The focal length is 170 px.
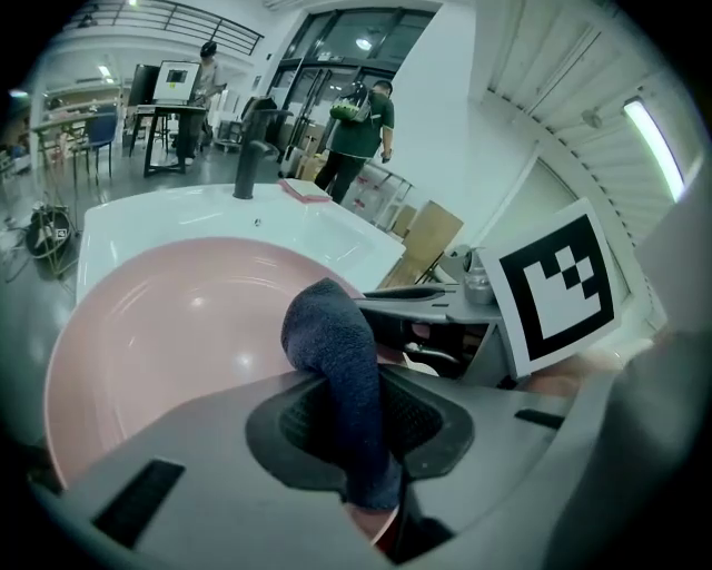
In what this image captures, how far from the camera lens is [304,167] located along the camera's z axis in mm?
2080

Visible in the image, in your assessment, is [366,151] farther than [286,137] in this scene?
No

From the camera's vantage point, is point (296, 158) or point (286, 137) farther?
point (286, 137)

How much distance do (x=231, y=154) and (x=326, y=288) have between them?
4.280m

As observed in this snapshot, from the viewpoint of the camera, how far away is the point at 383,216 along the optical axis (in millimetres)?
2299

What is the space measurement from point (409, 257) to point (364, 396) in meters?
2.801

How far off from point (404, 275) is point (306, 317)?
2.151 m

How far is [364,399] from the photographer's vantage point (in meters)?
0.080

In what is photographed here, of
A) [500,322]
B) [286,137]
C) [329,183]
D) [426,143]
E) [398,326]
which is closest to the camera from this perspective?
[500,322]

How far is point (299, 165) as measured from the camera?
209.2 cm

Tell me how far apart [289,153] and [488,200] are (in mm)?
3031

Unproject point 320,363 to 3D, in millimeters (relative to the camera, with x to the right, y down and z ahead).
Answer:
(-19, 47, 91)

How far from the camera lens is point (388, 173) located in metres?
1.985

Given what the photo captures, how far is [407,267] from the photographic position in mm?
2363

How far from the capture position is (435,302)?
4.55 inches

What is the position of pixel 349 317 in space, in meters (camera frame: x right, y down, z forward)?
(-0.002, 0.022, 0.104)

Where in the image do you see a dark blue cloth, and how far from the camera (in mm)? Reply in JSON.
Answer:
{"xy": [340, 367], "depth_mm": 84}

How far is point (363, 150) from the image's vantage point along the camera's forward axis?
1376 mm
